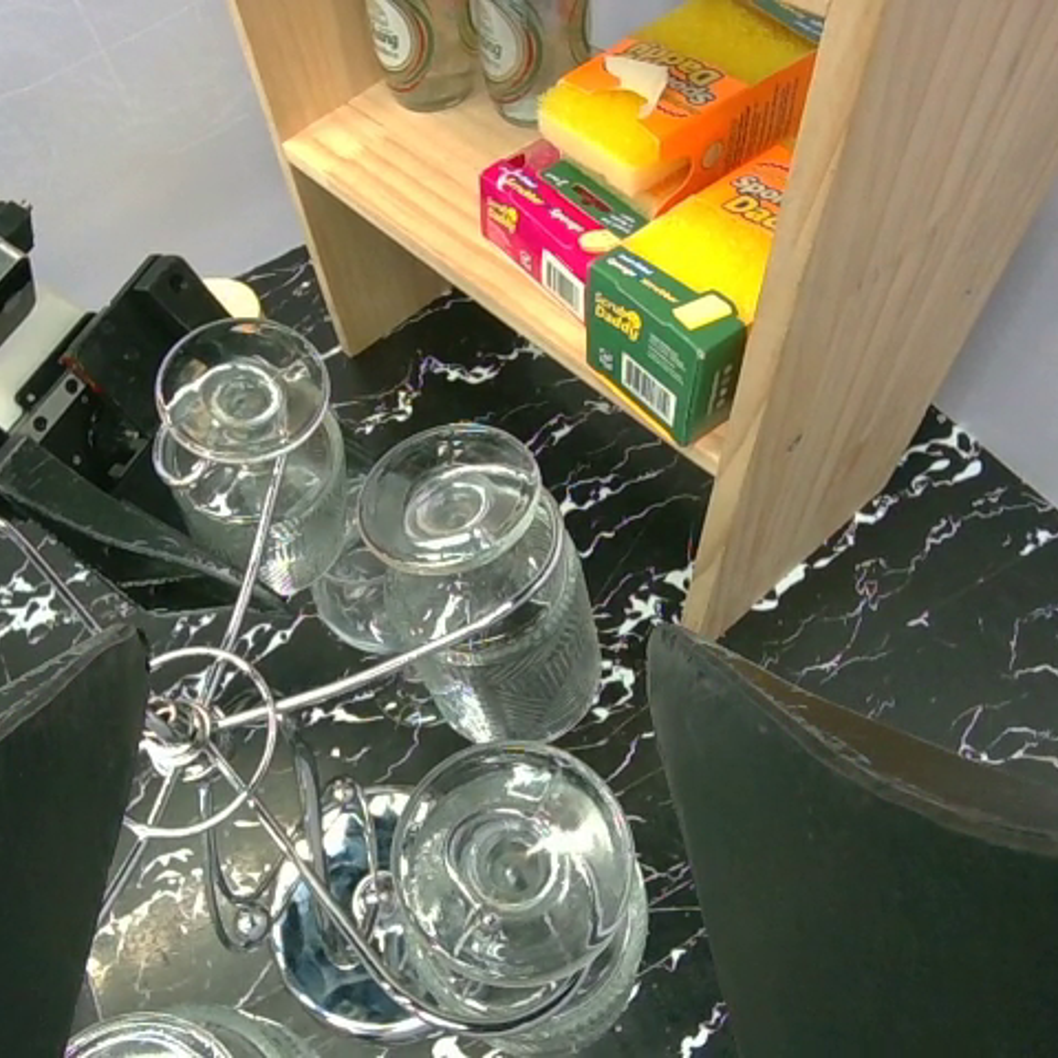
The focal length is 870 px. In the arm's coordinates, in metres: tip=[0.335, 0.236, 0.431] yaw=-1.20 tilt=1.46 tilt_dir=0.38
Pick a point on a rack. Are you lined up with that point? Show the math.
Rack: pixel (946, 104)
Going straight down, the gripper lands at: (513, 968)
Offset right in the picture ≈ 0.170 m
Offset up in the picture ≈ 0.196 m
Picture right, in the arm's axes = (cos(yaw), sin(yaw)) = (cos(-1.20), sin(-1.20)) = (0.362, -0.932)
Picture up, in the arm's axes = (-sin(yaw), cos(yaw)) = (0.932, 0.362)
Move = offset right × picture right + offset up × picture up = 0.170 × (0.362, -0.932) + 0.196 × (0.932, 0.362) = (0.244, -0.087) m
Target = tip + move = (0.335, 0.236) + (0.244, -0.087) = (0.579, 0.149) m
Distance to move = √(0.244² + (-0.087)²) = 0.259 m
Lined up (within 0.02 m)? 0.259 ≥ 0.02, so no
